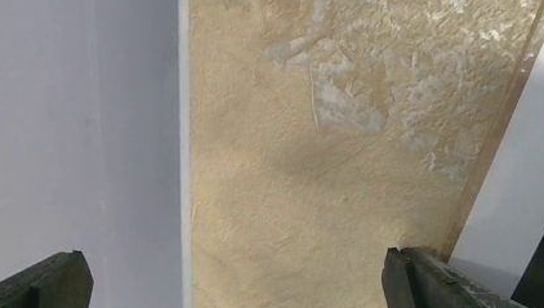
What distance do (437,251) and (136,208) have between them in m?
0.14

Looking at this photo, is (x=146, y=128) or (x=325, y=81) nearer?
(x=325, y=81)

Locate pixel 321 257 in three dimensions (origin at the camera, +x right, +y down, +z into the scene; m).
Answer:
(0.015, 0.031, 0.169)

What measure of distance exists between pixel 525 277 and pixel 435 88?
5.0 centimetres

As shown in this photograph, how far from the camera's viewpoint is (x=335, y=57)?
151 mm

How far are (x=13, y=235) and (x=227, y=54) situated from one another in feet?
0.35

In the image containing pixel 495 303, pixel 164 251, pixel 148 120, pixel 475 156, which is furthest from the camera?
pixel 164 251

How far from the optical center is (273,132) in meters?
0.17

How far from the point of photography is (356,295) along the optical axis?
0.534ft

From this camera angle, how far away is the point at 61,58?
8.02 inches

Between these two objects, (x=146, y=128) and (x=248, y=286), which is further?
(x=146, y=128)

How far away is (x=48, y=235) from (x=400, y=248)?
0.461 ft

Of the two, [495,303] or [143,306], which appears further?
[143,306]

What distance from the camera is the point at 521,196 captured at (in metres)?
0.13

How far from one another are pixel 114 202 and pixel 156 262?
0.04 metres

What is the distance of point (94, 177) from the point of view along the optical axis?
228 millimetres

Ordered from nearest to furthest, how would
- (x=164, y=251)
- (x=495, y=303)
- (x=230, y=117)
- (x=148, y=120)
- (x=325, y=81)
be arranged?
(x=495, y=303)
(x=325, y=81)
(x=230, y=117)
(x=148, y=120)
(x=164, y=251)

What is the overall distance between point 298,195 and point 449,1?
0.07 metres

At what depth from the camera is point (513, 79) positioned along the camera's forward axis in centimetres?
12.3

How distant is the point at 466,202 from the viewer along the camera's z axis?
13.6cm

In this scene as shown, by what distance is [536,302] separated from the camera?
130mm

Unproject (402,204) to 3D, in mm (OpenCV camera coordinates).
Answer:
(35, 13, 147)

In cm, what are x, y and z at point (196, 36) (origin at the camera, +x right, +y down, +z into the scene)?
(-2.5, -3.8, 18.1)
